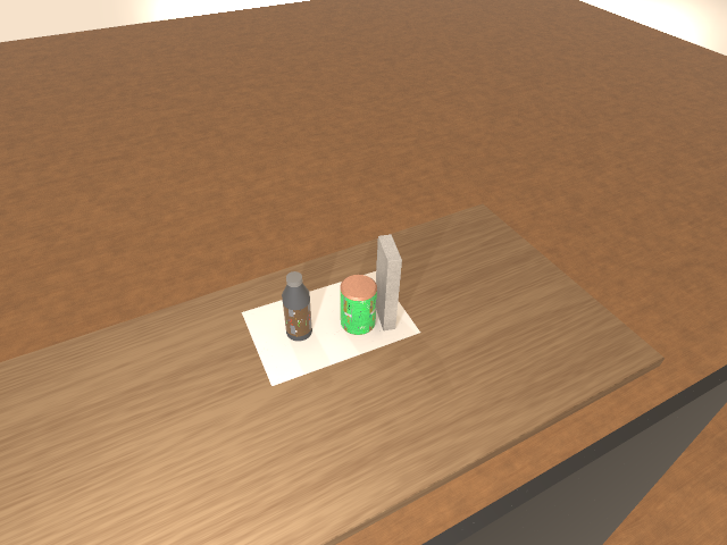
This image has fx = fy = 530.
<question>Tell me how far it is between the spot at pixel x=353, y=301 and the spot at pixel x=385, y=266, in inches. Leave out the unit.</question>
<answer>3.7</answer>
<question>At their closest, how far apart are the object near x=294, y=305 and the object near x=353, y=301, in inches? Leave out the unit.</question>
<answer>2.4</answer>
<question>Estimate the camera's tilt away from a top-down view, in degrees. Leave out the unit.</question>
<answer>47</answer>
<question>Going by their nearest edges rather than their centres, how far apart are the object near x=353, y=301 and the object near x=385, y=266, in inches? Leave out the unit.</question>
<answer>0.4</answer>
